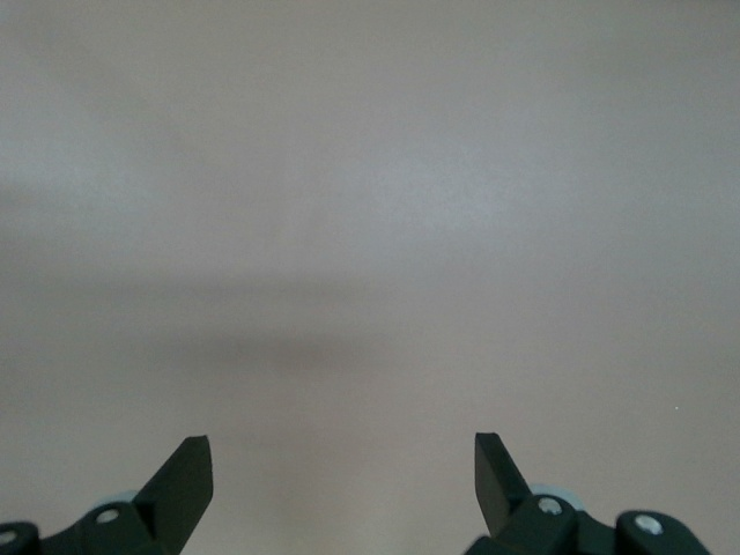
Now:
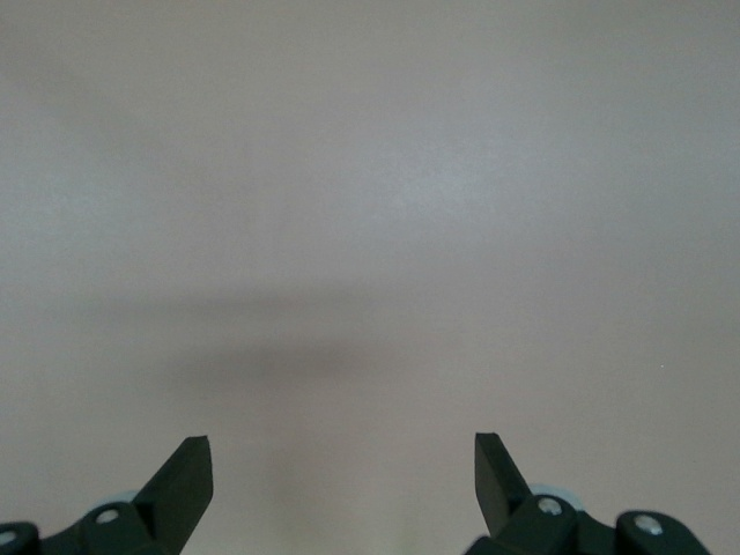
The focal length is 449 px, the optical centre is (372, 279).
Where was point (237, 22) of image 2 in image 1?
[280, 32]
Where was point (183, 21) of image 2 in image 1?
[226, 26]
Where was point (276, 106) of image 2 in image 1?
[313, 119]
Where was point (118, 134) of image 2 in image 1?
[151, 134]
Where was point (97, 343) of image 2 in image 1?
[112, 342]
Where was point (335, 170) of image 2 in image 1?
[367, 187]
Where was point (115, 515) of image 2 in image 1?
on the gripper
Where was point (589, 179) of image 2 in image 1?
[618, 216]
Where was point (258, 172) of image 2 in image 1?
[289, 183]
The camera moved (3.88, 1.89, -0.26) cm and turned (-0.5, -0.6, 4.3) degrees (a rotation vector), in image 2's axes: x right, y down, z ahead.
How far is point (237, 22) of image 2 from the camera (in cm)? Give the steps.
In image 1: (280, 32)
Lens distortion: small
Without the rotation = (280, 32) rotated by (0.5, 0.6, -4.3) degrees = (266, 35)
Parallax in x = 266 − 237 = 29 px
Pixels from centre = 266 − 372 = -106 px
Depth = (focal length × move right − pixels from centre × move ahead) ÷ parallax = (449 × 3.88 − (-106) × (-0.26)) ÷ 29 = (1742.12 − 27.56) ÷ 29 = 1714.56 ÷ 29 = 59.1 cm
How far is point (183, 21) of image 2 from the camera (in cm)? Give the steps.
In image 1: (226, 26)
Lens distortion: small
Without the rotation = (226, 26) rotated by (0.5, 0.6, -4.3) degrees = (212, 33)
Parallax in x = 212 − 183 = 29 px
Pixels from centre = 212 − 372 = -160 px
Depth = (focal length × move right − pixels from centre × move ahead) ÷ parallax = (449 × 3.88 − (-160) × (-0.26)) ÷ 29 = (1742.12 − 41.6) ÷ 29 = 1700.52 ÷ 29 = 58.6 cm
